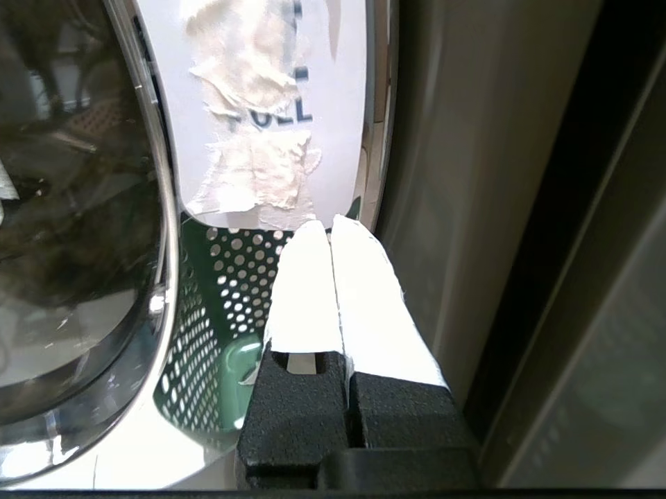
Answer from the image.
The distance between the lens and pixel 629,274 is 7.7 inches.
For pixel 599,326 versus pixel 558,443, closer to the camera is pixel 599,326.
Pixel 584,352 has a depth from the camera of 9.3 inches.
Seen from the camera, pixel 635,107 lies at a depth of 6.4 inches.
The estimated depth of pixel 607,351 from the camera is 8.9 inches.
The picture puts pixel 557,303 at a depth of 9.0 inches.
